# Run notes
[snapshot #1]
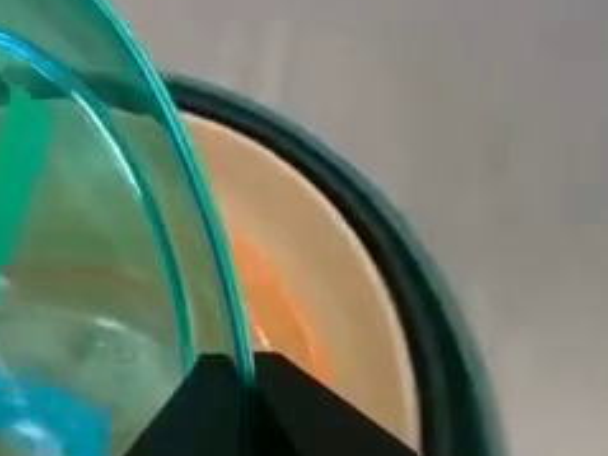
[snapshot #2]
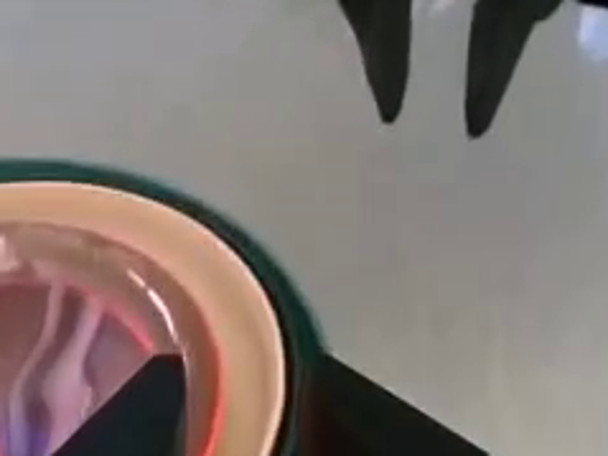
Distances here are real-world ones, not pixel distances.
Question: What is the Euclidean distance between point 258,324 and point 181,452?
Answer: Approximately 18.7 cm.

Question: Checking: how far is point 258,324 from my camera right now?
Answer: About 26.9 cm.

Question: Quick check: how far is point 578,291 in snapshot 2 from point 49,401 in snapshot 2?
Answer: Around 21.9 cm, point to point.

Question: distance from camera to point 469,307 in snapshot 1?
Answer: 22.6 cm.

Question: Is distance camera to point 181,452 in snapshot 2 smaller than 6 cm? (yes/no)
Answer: no

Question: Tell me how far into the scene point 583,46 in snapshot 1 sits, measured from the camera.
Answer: Close to 27.2 cm.

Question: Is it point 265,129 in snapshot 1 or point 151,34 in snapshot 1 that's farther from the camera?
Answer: The farther one is point 151,34 in snapshot 1.

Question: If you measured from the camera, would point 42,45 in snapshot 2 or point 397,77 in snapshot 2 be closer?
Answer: That would be point 397,77 in snapshot 2.

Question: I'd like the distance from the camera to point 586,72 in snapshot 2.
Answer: Around 49.0 cm.

